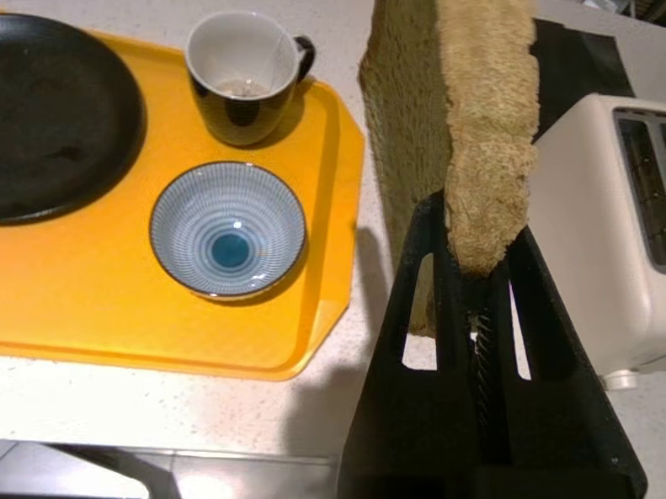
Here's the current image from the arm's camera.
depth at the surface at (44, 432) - 405 millimeters.
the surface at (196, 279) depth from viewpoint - 431 millimeters.
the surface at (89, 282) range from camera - 448 millimeters.
